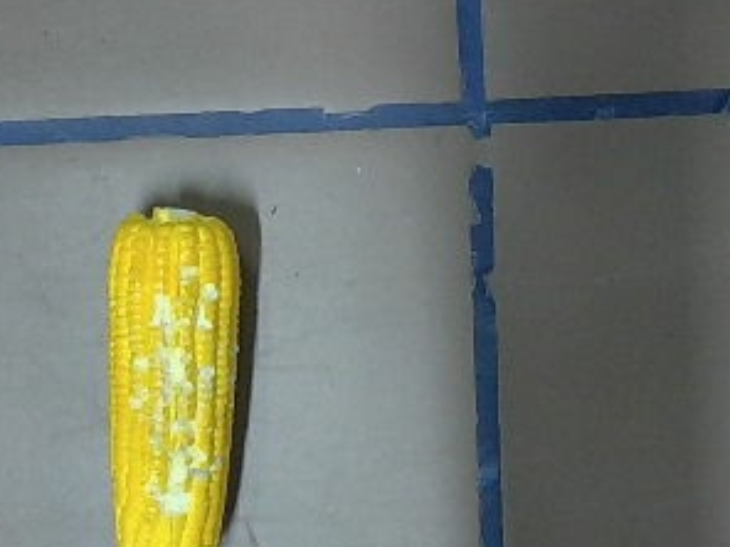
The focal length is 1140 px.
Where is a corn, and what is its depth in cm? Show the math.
Position in the image: (176, 255)
Endpoints: (109, 426), (230, 426)
Size in the image = 230 − 109 = 121 px
True size ≈ 4.7 cm
Depth = focal length × true size ÷ size in the image = 1140 × 4.7 ÷ 121 = 44.3 cm
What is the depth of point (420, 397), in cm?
49.3
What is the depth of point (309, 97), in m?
0.471
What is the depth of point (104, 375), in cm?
49.2
